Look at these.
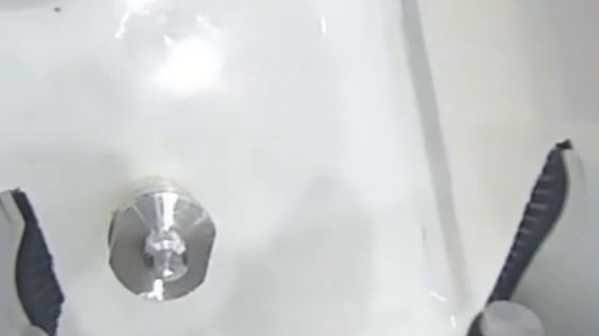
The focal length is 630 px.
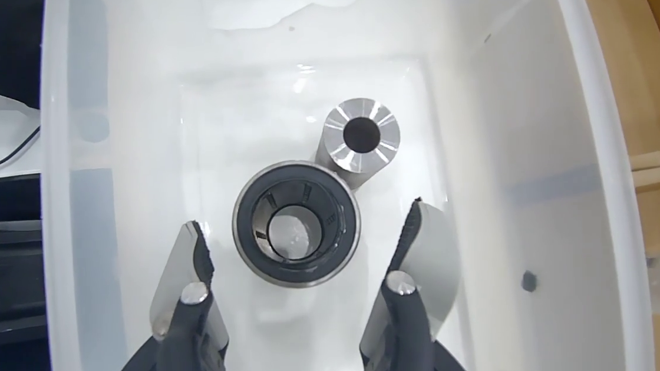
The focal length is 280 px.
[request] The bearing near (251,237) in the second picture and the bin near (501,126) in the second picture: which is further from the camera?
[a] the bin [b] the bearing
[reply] a
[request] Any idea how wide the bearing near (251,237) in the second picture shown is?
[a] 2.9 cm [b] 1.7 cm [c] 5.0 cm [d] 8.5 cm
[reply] c
